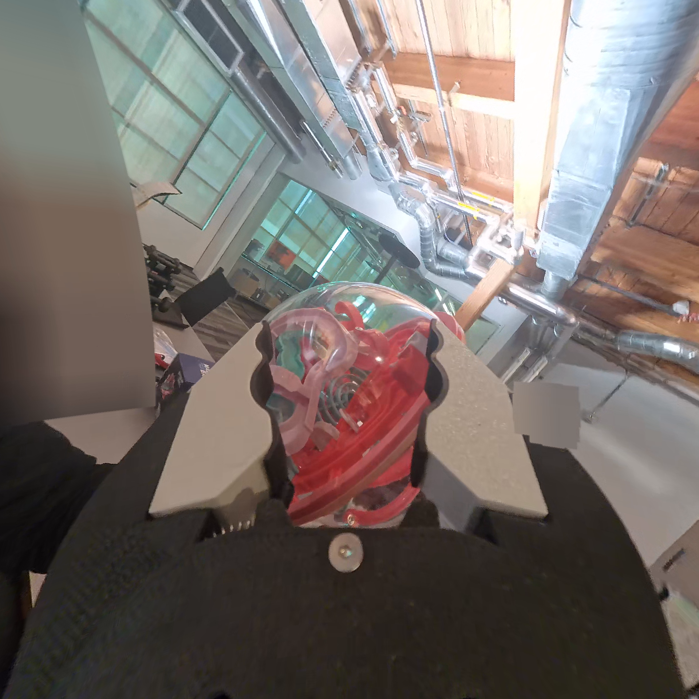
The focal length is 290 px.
Question: For point (409, 95) and the ball at pixel (351, 389), which is farther from the camera?
A: point (409, 95) B: the ball at pixel (351, 389)
Answer: A: point (409, 95)

Question: For point (334, 298) and point (425, 355), which is farther from the camera?
A: point (425, 355) B: point (334, 298)
Answer: B: point (334, 298)

Question: For point (427, 488) and point (331, 542), which is farther from the camera?
A: point (427, 488) B: point (331, 542)
Answer: A: point (427, 488)

Question: For point (403, 241) and point (247, 32), which is farther from the camera?
A: point (403, 241) B: point (247, 32)
Answer: A: point (403, 241)

Question: Give the 3D distance separating point (403, 241) and the ball at pixel (351, 389).
A: 715.5 centimeters B: 412.7 centimeters C: 1240.5 centimeters D: 2150.7 centimeters
Answer: B: 412.7 centimeters

Question: Checking: how far is point (409, 95) from point (331, 542)?
A: 359.1 centimeters B: 726.0 centimeters C: 1468.0 centimeters D: 177.6 centimeters
Answer: A: 359.1 centimeters

